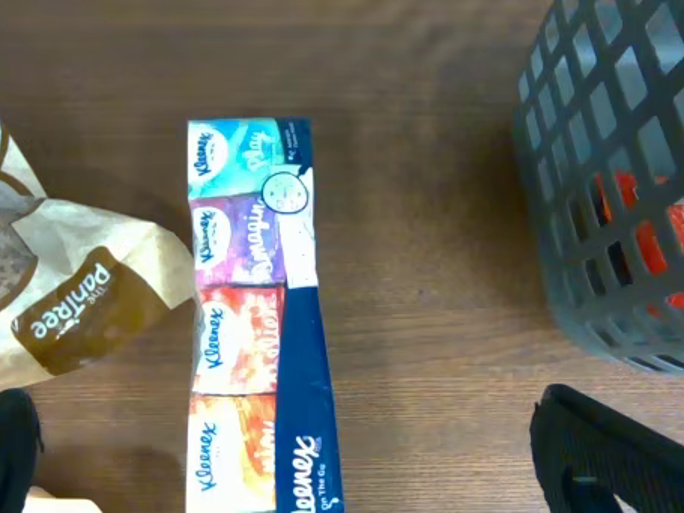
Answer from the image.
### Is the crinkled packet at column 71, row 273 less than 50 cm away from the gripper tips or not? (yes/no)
yes

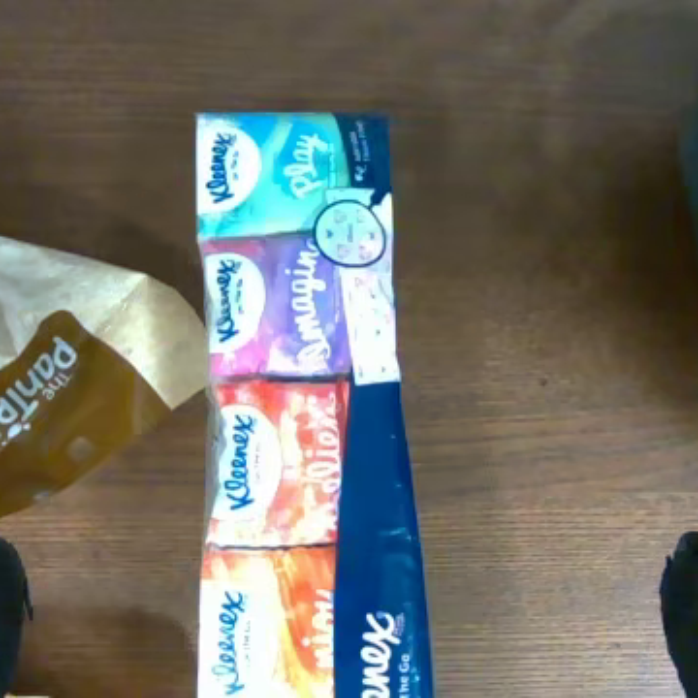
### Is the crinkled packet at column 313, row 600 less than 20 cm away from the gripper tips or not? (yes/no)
yes

